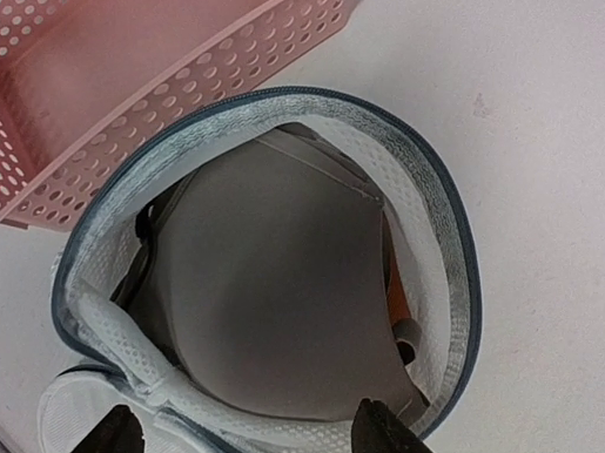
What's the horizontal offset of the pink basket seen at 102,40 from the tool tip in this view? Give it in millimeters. 126 mm left
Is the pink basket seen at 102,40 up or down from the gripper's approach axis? up
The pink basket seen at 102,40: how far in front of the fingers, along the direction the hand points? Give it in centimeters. ~29.1 cm
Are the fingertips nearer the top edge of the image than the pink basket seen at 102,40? no
